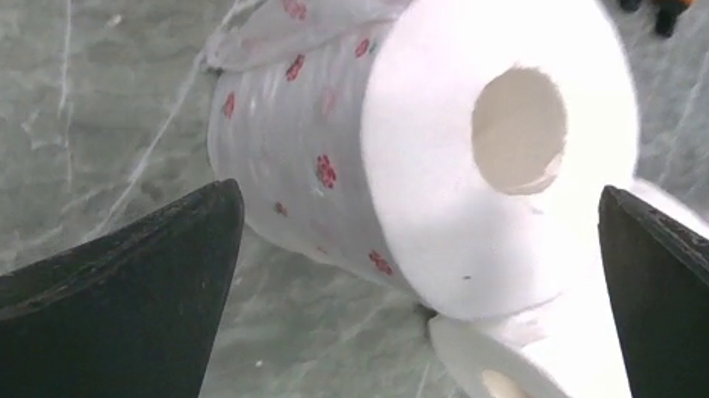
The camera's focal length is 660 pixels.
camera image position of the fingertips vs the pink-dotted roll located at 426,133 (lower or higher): lower
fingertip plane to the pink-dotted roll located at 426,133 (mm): 25
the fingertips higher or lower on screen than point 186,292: higher
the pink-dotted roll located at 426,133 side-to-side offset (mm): 1 right
